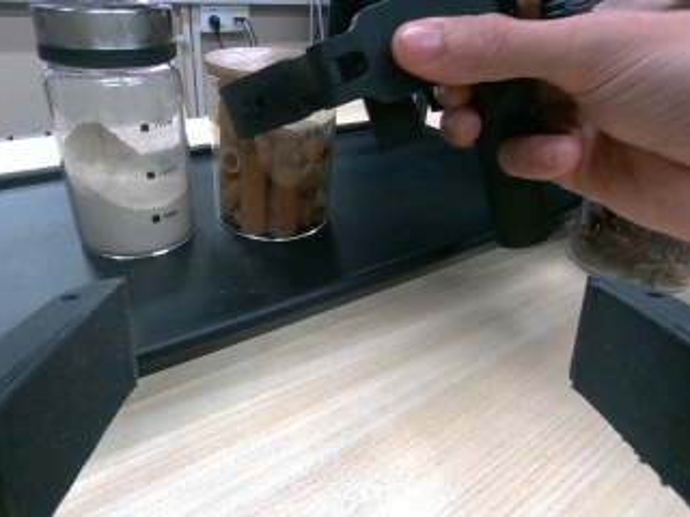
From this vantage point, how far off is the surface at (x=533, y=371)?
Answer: Roughly 7.8 inches.
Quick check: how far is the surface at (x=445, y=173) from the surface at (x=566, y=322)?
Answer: Roughly 7.1 inches.
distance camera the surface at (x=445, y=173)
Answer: Roughly 15.0 inches.
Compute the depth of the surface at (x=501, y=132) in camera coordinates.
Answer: Roughly 7.6 inches.
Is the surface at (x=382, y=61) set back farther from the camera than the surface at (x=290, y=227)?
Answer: No.
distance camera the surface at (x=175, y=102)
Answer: Roughly 8.6 inches.
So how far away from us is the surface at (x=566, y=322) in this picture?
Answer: Roughly 9.1 inches.
